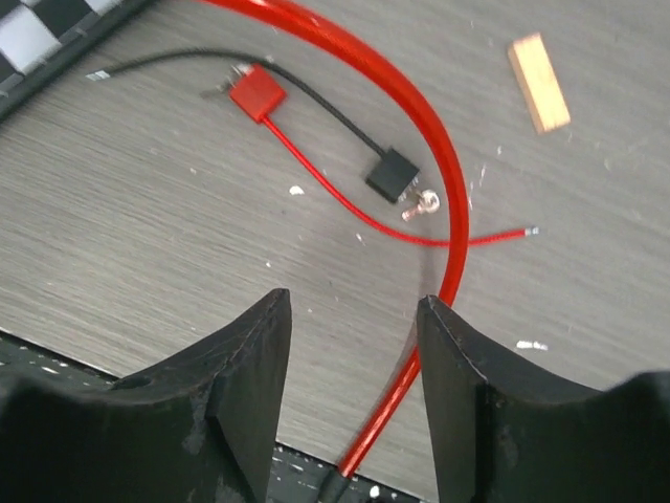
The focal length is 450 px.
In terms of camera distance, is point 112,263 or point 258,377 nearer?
point 258,377

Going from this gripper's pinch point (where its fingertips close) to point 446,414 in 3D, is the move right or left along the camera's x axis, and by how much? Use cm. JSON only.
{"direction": "right", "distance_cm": 1.8}

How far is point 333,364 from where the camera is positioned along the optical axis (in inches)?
14.39

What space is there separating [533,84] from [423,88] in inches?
3.49

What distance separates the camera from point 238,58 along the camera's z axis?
366 mm

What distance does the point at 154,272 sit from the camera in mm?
365

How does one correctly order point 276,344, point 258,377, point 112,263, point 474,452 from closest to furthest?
point 474,452 → point 258,377 → point 276,344 → point 112,263

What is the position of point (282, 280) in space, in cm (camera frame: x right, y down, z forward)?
(-4.2, 2.3, 36.6)

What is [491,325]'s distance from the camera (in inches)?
14.47

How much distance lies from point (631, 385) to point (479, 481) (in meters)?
0.043

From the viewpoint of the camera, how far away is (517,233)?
0.365 meters

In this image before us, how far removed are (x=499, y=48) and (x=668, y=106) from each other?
0.156m

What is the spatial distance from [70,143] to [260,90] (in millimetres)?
155

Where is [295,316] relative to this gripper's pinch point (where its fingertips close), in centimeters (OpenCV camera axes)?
(-3.7, 3.5, 21.7)

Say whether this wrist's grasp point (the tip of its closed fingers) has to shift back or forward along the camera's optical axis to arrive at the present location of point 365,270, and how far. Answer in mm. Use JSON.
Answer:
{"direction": "forward", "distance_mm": 217}

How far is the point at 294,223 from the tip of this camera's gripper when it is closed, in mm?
224

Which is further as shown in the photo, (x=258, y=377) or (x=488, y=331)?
(x=488, y=331)

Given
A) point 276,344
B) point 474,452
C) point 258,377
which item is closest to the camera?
point 474,452

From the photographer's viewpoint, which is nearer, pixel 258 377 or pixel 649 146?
pixel 258 377

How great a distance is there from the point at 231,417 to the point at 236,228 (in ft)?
0.959

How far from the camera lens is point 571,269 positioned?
0.369 m

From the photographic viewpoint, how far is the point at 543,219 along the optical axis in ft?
1.210

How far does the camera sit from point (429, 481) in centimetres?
36.5

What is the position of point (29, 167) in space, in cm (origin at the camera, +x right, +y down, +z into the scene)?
(-23.7, -6.6, 36.5)

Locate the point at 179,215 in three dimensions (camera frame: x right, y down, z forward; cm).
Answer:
(-12.2, -2.9, 36.6)

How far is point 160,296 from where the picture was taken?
365mm

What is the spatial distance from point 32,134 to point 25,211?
0.060 meters
